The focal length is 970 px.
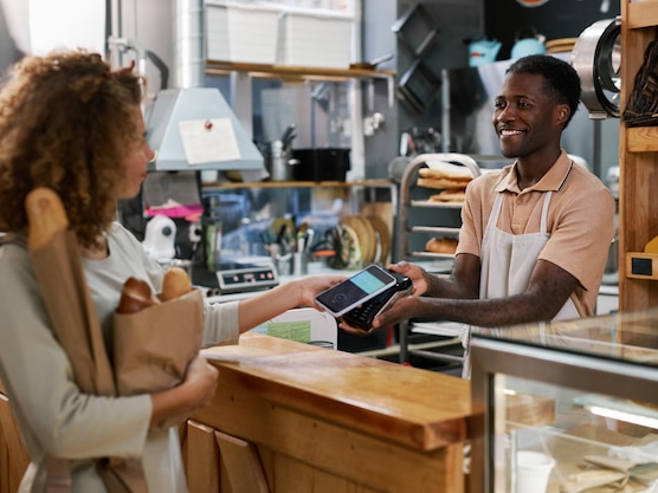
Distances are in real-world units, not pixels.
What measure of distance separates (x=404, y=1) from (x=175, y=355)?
536cm

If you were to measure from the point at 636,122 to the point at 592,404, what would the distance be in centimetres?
159

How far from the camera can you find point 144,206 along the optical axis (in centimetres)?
538

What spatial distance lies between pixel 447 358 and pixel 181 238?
1629 millimetres

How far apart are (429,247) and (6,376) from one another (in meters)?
3.89

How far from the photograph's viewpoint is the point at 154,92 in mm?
5531

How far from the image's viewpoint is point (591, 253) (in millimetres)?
2500

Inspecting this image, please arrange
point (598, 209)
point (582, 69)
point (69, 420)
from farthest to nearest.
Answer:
1. point (582, 69)
2. point (598, 209)
3. point (69, 420)

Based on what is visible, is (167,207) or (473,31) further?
(473,31)

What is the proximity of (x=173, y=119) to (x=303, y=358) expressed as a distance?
3206mm

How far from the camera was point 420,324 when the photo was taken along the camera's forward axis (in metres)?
5.26

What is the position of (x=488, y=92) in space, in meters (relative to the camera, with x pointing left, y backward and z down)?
(-1.05, -6.36, -1.01)

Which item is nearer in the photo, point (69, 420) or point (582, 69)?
point (69, 420)

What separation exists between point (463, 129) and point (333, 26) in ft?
3.86

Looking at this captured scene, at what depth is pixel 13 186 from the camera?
1.49 m

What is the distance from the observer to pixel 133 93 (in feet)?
5.28

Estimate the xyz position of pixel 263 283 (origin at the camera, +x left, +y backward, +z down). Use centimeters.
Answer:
(35, -511, 19)

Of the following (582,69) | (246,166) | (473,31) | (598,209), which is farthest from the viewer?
(473,31)

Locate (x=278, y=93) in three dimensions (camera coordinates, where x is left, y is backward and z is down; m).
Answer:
(0.33, -6.28, -0.99)

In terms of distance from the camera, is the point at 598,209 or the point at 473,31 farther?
the point at 473,31

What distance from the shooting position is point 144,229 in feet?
18.0

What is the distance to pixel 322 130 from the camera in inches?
258

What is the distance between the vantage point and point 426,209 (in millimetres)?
6494
